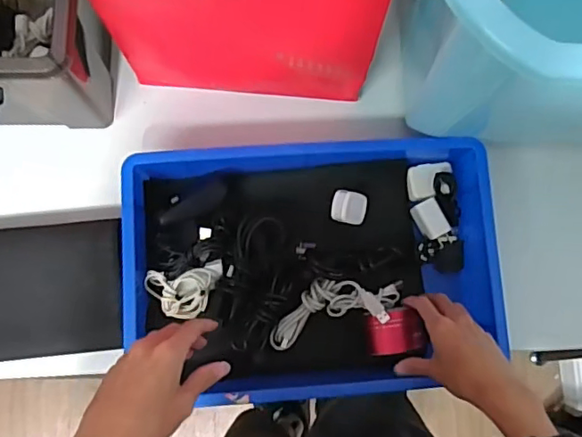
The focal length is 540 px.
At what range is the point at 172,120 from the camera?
0.740 metres

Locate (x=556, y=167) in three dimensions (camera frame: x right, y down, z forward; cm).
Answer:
(36.2, -7.0, 72.8)

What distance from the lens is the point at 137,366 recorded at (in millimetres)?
447

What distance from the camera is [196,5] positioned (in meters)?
0.540

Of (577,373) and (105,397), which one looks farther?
(577,373)

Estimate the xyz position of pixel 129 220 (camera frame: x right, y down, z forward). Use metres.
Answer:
(-0.186, 0.003, 0.638)

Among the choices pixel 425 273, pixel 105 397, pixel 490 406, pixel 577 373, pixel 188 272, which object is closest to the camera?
pixel 105 397

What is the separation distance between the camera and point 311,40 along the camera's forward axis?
1.992 feet

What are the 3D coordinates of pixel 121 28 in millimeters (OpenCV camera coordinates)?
(-190, -213, 620)

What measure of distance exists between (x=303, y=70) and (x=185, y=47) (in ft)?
0.473

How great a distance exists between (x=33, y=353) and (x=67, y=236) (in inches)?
5.72

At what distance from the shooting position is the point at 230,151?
2.157 ft

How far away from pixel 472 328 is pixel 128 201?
1.347 ft

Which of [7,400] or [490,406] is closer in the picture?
[490,406]

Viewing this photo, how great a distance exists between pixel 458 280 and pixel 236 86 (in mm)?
383

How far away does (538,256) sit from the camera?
762mm

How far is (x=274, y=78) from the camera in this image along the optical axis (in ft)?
2.292

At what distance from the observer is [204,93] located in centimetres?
73.6

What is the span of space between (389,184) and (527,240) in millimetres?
233

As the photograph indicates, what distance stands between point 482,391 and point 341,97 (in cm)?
40.0

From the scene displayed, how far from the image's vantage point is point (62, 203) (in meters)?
0.775

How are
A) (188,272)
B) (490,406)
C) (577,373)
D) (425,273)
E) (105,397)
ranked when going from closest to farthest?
(105,397), (490,406), (188,272), (425,273), (577,373)
